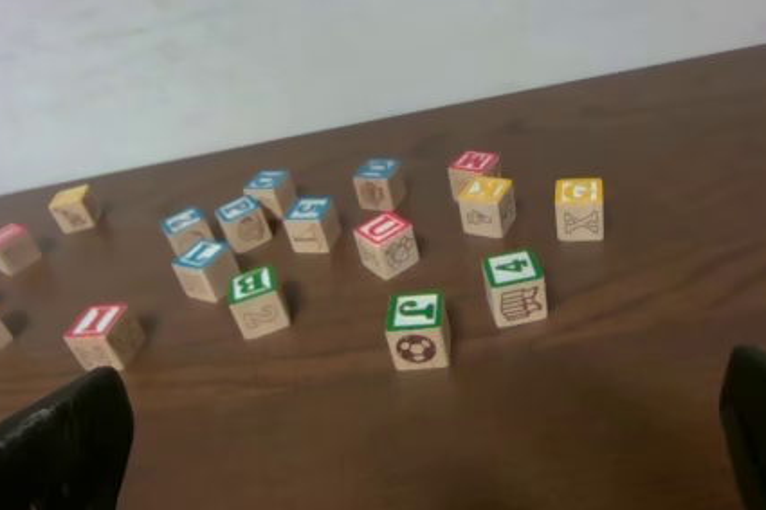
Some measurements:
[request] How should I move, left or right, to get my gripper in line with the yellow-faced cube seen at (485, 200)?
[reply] Right, no doubt.
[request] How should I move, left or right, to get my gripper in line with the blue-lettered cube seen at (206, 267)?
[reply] Left, no doubt.
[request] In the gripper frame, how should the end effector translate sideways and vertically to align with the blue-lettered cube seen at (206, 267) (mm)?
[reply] You'd move 139 millimeters left and 134 millimeters down.
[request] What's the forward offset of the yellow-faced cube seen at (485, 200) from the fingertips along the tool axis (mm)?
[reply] Approximately 289 millimeters.
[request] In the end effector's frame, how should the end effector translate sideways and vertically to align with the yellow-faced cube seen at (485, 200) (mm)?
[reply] Shift 49 millimeters right and 95 millimeters down.
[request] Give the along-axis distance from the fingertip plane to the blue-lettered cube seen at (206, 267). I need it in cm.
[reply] It's 26.5 centimeters.
